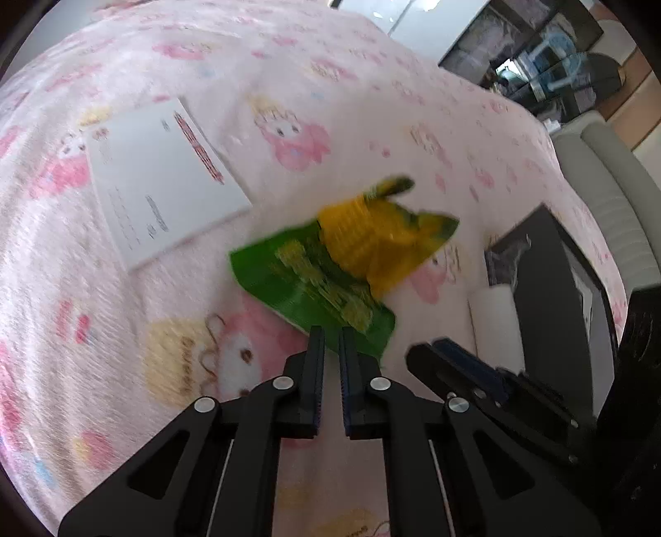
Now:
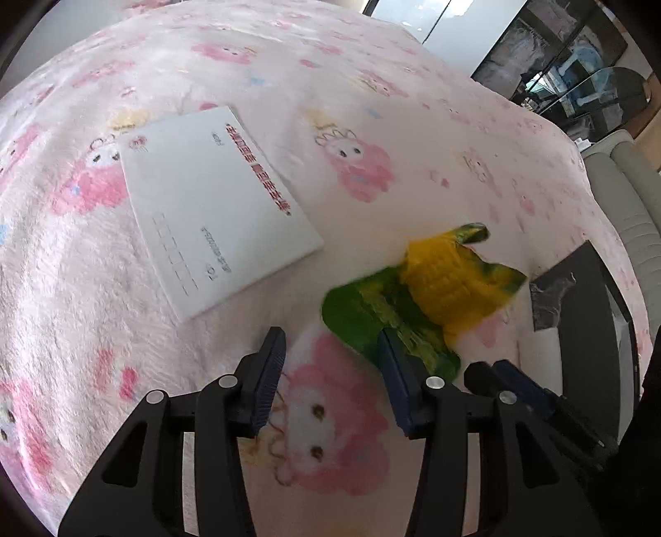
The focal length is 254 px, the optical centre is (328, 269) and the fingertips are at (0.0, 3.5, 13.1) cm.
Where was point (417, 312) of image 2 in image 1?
[337, 269]
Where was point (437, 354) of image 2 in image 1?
[370, 310]
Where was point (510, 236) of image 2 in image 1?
[460, 204]
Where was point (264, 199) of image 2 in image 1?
[201, 173]
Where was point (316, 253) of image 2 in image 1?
[244, 214]
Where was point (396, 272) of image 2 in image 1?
[314, 231]
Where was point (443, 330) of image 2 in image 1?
[369, 284]
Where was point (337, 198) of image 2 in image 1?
[270, 169]
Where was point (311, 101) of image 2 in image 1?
[255, 89]
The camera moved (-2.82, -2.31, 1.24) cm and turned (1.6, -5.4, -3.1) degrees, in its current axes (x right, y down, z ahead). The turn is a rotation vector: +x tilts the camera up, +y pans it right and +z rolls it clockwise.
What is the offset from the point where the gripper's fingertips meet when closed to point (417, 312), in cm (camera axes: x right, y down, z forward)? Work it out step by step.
In image 1: (337, 269)
Lens distortion: too large to triangulate
Depth by eye ≈ 14.0 cm
Right of the camera ≈ 5.2 cm
Down from the camera ≈ 2.5 cm
From the fingertips = (right, down, depth) - fingertips = (5.2, 2.5, 14.0) - (0.0, 3.5, 13.1) = (5.2, -1.0, 0.9) cm
Would the fingertips close on that exact spot? no
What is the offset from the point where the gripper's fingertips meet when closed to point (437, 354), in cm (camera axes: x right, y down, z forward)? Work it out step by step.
In image 1: (370, 310)
Lens distortion: too large to triangulate
Depth by eye ≈ 13.2 cm
Right of the camera ≈ 6.3 cm
Down from the camera ≈ 5.0 cm
From the fingertips = (right, down, depth) - fingertips = (6.3, 5.0, 13.2) - (0.0, 3.5, 13.1) = (6.3, 1.5, 0.1) cm
Would the fingertips close on that exact spot? no
